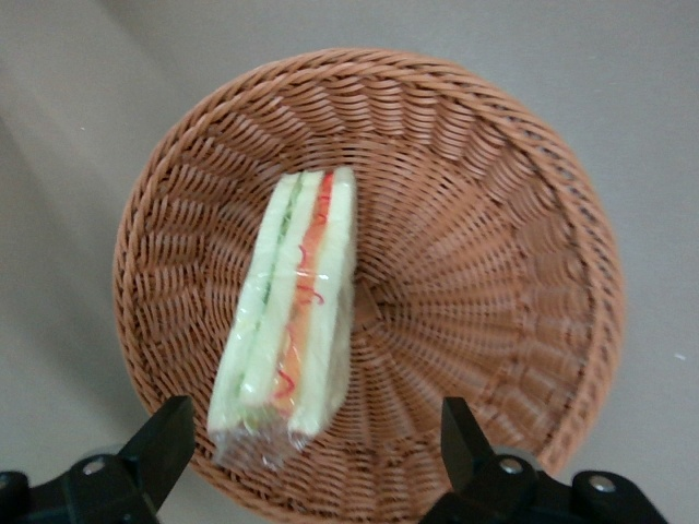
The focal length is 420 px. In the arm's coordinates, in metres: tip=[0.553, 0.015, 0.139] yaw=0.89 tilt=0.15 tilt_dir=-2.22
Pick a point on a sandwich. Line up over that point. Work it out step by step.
Sandwich: pixel (297, 311)
Spot straight below the gripper: (338, 365)
Offset right in the picture ≈ -0.019 m
Offset up in the picture ≈ 0.025 m
Picture right, in the arm's axes = (cos(yaw), sin(yaw)) = (cos(0.89), sin(0.89)) = (0.629, 0.777)
Picture up, in the arm's axes = (-sin(yaw), cos(yaw)) = (-0.777, 0.629)
Move = offset right × picture right + offset up × picture up = -0.019 × (0.629, 0.777) + 0.025 × (-0.777, 0.629) = (-0.031, 0.001) m
Target = tip + move = (0.553, 0.015) + (-0.031, 0.001) = (0.522, 0.016) m
Length of the move = √((-0.031)² + 0.001²) = 0.031 m
Already lined up (within 0.02 m)? 0.031 ≥ 0.02, so no
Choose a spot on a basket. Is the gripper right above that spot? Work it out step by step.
Basket: pixel (492, 251)
Spot straight below the gripper: (338, 365)
Offset right in the picture ≈ 0.083 m
Offset up in the picture ≈ 0.044 m
Picture right, in the arm's axes = (cos(yaw), sin(yaw)) = (cos(0.89), sin(0.89)) = (0.629, 0.777)
Picture up, in the arm's axes = (-sin(yaw), cos(yaw)) = (-0.777, 0.629)
Move = offset right × picture right + offset up × picture up = 0.083 × (0.629, 0.777) + 0.044 × (-0.777, 0.629) = (0.018, 0.092) m
Target = tip + move = (0.553, 0.015) + (0.018, 0.092) = (0.571, 0.107) m
Length of the move = √(0.018² + 0.092²) = 0.094 m
Lined up (within 0.02 m)? 0.094 ≥ 0.02, so no
